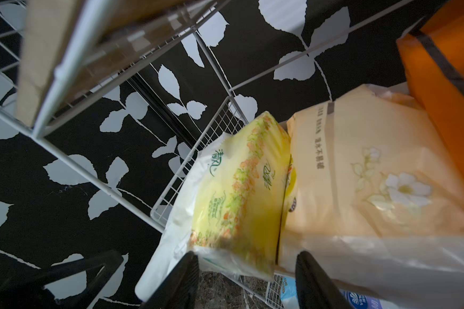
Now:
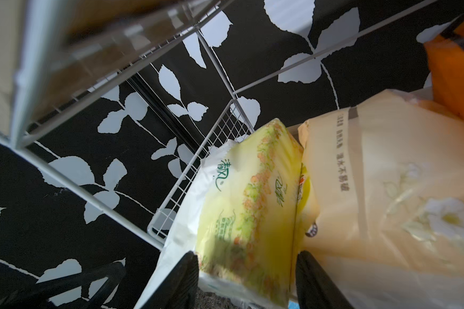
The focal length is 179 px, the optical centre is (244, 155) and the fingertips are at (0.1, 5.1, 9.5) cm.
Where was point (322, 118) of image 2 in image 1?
[306, 110]
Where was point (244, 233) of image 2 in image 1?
[232, 209]
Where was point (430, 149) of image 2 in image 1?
[390, 134]
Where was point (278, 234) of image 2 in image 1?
[265, 212]
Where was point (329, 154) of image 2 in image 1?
[310, 139]
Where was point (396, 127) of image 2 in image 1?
[365, 116]
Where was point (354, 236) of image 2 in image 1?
[329, 211]
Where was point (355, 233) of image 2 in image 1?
[330, 208]
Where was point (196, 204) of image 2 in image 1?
[193, 189]
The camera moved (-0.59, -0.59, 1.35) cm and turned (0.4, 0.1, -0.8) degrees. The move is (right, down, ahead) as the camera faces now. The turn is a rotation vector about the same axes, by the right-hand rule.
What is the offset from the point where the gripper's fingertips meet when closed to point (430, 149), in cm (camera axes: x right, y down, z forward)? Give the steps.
Match in image 1: (390, 134)
Lens distortion: small
With the camera's turn undone = (390, 134) rotated by (-0.4, -0.1, 0.8) degrees = (390, 137)
Disparity in x = 390 − 430 = -40 px
Pixels from centre = 390 − 244 = 146 px
Depth = (focal length × move right − pixels from centre × move ahead) / disparity = (179 × (-0.59) − 146 × 1.35) / (-40) = (-105.61 − 197.1) / (-40) = -302.71 / (-40) = 7.6 cm
Right of the camera = (x − centre x) × depth / focal length = (430 − 244) × 7.6 / 179 = 7.9 cm
Down from the camera = (y − centre y) × depth / focal length = (149 − 155) × 7.6 / 179 = -0.3 cm
Offset = (right, down, depth) − fingertips = (7.9, -0.3, 7.6) − (0.1, 5.1, 9.5) = (7.8, -5.4, -1.9) cm
Would the fingertips close on that exact spot? no
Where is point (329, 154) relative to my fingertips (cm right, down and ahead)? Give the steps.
Match in image 1: (310, 139)
Lens distortion: small
With the camera's turn undone = (310, 139) rotated by (-0.4, -0.1, 0.8) degrees = (310, 141)
Disparity in x = 310 − 329 = -19 px
Pixels from centre = 310 − 244 = 66 px
Depth = (focal length × move right − pixels from centre × move ahead) / disparity = (179 × (-0.59) − 66 × 1.35) / (-19) = (-105.61 − 89.1) / (-19) = -194.71 / (-19) = 10.2 cm
Right of the camera = (x − centre x) × depth / focal length = (329 − 244) × 10.2 / 179 = 4.8 cm
Down from the camera = (y − centre y) × depth / focal length = (154 − 155) × 10.2 / 179 = -0.1 cm
Offset = (right, down, depth) − fingertips = (4.8, -0.1, 10.2) − (0.1, 5.1, 9.5) = (4.7, -5.2, 0.7) cm
Would the fingertips close on that exact spot? no
